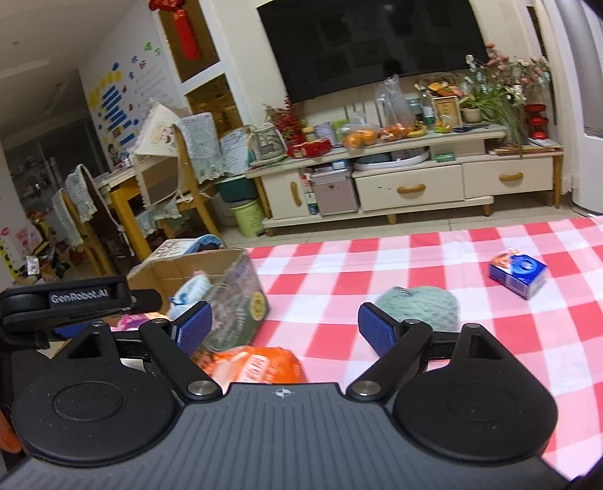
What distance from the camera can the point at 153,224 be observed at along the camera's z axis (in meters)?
1.812

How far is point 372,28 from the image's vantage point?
109.4 centimetres

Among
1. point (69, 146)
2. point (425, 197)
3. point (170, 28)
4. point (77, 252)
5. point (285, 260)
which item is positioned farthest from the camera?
point (69, 146)

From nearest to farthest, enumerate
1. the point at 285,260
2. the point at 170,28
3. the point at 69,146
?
the point at 285,260
the point at 170,28
the point at 69,146

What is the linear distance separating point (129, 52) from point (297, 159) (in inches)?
74.05

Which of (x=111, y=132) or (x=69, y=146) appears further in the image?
(x=69, y=146)

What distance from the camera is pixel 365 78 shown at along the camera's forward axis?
1261 millimetres

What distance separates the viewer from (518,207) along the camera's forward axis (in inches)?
40.73

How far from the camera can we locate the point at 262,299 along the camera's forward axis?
0.370 metres

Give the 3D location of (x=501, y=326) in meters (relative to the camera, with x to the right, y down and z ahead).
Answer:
(0.227, 0.094, 0.220)

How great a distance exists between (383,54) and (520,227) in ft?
4.050

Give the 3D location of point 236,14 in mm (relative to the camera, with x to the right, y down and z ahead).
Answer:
(-307, -1406, 1345)

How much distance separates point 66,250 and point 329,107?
3.545 metres

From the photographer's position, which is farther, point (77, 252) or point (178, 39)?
point (77, 252)

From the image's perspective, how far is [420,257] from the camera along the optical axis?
38.1 cm

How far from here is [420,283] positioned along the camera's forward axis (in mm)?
335

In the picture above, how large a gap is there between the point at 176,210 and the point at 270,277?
1383 mm

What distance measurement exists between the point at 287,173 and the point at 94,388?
1.473m

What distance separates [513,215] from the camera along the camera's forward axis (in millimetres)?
1007

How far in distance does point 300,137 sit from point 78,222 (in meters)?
1.681

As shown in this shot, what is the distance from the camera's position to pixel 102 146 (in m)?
2.497

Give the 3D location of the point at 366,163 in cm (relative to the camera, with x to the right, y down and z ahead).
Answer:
(40.0, -36.6, 132.4)

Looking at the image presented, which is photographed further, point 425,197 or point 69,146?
point 69,146
